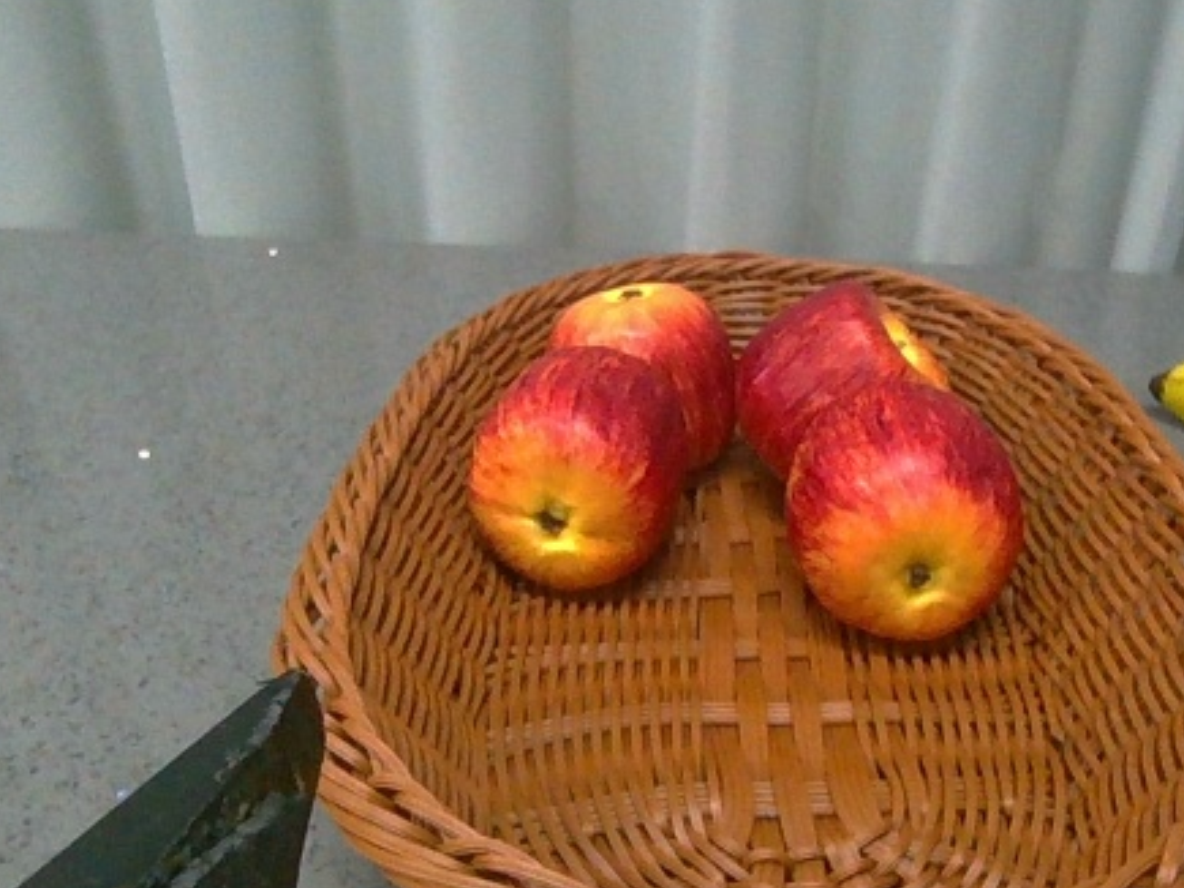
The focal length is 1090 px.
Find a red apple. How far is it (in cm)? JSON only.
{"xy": [657, 322], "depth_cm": 36.0}
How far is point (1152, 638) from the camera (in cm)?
27.1
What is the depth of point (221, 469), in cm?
42.0
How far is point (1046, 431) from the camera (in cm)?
35.9
